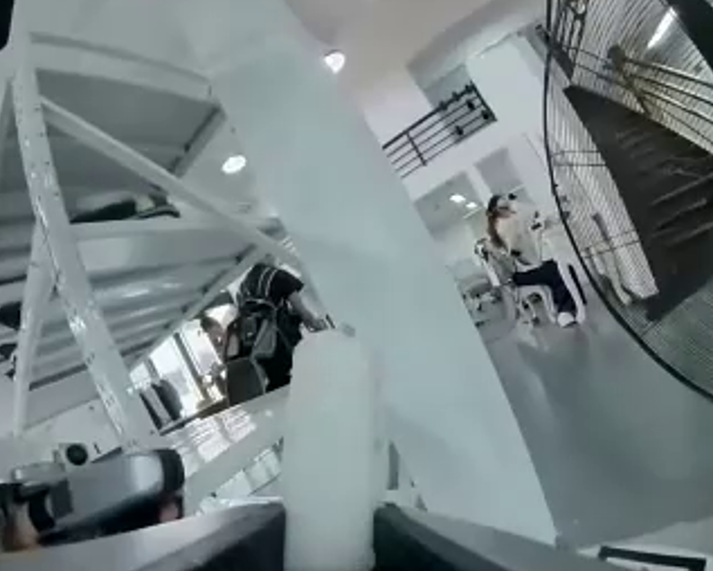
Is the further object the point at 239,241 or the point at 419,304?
the point at 239,241

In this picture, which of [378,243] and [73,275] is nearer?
[73,275]

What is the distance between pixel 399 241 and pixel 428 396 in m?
0.315

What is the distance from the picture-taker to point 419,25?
4.934m

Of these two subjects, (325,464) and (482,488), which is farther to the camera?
(482,488)

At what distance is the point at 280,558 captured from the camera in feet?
0.266

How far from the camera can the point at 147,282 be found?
0.777 metres

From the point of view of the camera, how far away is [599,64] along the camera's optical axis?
11.275 feet

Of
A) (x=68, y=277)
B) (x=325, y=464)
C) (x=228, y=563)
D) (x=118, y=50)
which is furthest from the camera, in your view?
(x=118, y=50)

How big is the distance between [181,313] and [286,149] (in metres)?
0.790

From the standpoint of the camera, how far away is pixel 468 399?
63.3 cm

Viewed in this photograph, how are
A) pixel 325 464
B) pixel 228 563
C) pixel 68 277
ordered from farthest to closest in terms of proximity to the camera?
pixel 68 277 → pixel 325 464 → pixel 228 563

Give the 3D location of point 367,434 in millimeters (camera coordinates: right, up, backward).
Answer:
(4, -47, -100)

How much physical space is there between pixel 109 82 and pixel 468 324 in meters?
0.994

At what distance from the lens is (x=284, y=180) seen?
71.1 cm

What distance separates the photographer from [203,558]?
0.055m

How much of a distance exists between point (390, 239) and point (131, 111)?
74.4 centimetres

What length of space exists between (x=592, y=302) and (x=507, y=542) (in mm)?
3255

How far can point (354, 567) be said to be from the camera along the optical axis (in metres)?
0.082

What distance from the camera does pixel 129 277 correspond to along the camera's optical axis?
0.685 m

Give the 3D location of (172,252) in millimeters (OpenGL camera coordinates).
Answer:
(-405, 81, -695)

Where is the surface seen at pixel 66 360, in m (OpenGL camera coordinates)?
(-0.937, -0.214, -0.862)

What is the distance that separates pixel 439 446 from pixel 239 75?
0.950 m
